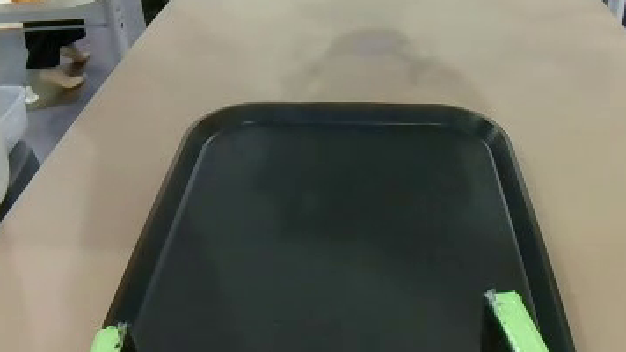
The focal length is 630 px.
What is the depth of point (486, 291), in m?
0.381
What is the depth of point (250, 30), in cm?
70.8
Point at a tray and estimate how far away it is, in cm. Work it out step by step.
Location: (322, 249)
Opposite edges: (116, 293), (556, 293)
Size in the image = 556 - 116 = 440 px
Physical size ≈ 26.9 cm
Depth = focal length × physical size / size in the image = 630 × 26.9 / 440 = 38.5 cm
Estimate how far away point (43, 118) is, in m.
2.303
